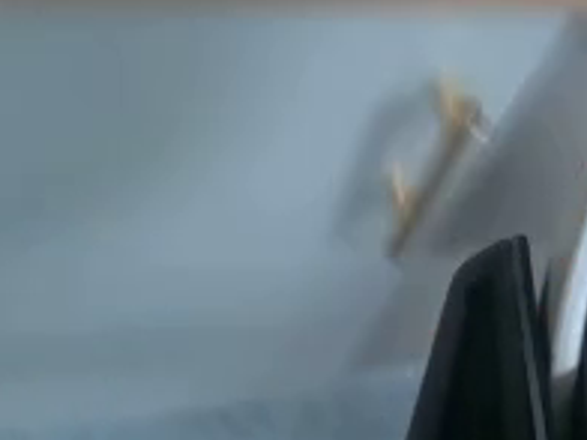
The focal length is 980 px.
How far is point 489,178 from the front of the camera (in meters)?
0.48

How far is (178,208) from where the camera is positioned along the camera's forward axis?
47.2 centimetres

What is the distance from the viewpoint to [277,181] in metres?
0.46

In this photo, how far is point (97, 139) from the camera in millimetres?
399

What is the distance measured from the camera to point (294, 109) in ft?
1.28

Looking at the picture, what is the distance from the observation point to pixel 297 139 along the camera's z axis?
0.42m

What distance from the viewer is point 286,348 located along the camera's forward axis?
28.72 inches

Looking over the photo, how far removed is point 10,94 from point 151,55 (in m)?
0.05

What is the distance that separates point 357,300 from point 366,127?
0.26 meters

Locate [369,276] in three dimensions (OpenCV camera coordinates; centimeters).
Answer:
(4.9, 3.6, 60.8)

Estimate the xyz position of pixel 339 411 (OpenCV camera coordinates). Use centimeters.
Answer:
(4.9, 19.5, 98.7)

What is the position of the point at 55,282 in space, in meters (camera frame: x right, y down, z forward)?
(-0.121, 0.035, 0.541)

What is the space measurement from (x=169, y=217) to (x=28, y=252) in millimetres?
75

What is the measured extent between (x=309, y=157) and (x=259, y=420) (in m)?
0.59

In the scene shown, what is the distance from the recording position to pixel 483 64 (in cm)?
37.1

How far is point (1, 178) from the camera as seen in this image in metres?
0.42
